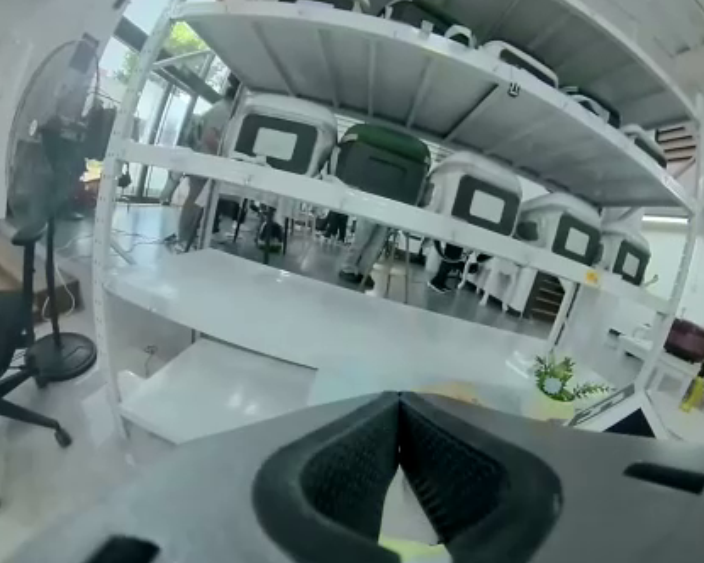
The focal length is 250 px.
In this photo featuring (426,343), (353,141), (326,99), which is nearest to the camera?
(353,141)

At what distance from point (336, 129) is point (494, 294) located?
11.789 ft

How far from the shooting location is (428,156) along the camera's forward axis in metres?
0.71

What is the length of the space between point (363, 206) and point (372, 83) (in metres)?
0.54

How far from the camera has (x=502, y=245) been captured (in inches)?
20.80

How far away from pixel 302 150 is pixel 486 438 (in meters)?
0.77

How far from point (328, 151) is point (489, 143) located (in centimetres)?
70.1

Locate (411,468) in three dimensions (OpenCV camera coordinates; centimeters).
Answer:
(2.2, 8.0, 9.4)

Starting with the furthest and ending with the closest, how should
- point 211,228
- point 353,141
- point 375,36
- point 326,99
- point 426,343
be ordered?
1. point 211,228
2. point 326,99
3. point 426,343
4. point 353,141
5. point 375,36

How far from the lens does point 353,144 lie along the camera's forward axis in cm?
68.0

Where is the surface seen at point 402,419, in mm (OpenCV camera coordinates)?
(20, 58, 99)

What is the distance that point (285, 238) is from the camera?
334.5 centimetres

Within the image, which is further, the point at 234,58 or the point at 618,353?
the point at 618,353

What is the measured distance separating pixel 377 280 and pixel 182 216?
86.33 inches

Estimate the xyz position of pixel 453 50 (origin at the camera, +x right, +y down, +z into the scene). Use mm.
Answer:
(216, -542, 430)

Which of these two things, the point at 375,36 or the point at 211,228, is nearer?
the point at 375,36

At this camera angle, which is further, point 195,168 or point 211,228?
point 211,228

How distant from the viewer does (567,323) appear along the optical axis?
115.1cm

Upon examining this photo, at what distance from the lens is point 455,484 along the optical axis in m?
0.07

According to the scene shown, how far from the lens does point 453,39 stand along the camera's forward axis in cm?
42.2

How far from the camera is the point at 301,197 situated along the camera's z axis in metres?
0.54

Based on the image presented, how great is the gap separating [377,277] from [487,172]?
97.55 inches

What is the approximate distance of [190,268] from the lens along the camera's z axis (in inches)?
35.81
